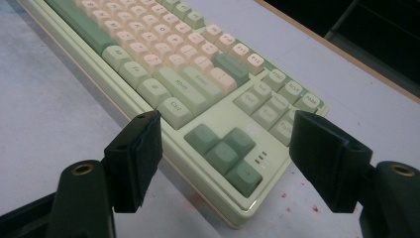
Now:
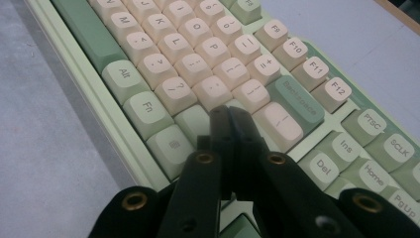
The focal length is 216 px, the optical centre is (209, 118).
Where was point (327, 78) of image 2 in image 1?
[248, 55]
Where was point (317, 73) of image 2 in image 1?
[242, 52]
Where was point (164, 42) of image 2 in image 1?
[142, 36]
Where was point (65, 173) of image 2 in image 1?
[80, 117]
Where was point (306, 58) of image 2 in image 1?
[235, 44]
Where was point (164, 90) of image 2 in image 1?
[145, 60]
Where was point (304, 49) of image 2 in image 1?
[233, 39]
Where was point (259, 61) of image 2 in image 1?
[204, 47]
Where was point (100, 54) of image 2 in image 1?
[100, 42]
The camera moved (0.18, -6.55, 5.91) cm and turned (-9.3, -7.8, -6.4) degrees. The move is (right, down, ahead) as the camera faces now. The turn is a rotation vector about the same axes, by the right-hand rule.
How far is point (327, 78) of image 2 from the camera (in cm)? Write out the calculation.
In image 1: (248, 55)
Lens distortion: small
Without the rotation = (248, 55) rotated by (9.3, 7.8, 6.4) degrees = (293, 19)
Disparity in y = 19 − 78 = -59 px
Pixels from centre = 19 − 118 = -99 px
Depth = (focal length × move down − pixels from centre × move ahead) ÷ disparity = (216 × (-6.55) − (-99) × 5.91) ÷ (-59) = (-1414.8 − (-585.09)) ÷ (-59) = -829.71 ÷ (-59) = 14.1 cm
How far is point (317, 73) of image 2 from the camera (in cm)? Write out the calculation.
In image 1: (242, 52)
Lens distortion: small
Without the rotation = (242, 52) rotated by (9.3, 7.8, 6.4) degrees = (286, 15)
Disparity in y = 15 − 73 = -58 px
Pixels from centre = 15 − 118 = -103 px
Depth = (focal length × move down − pixels from centre × move ahead) ÷ disparity = (216 × (-6.55) − (-103) × 5.91) ÷ (-58) = (-1414.8 − (-608.73)) ÷ (-58) = -806.07 ÷ (-58) = 13.9 cm
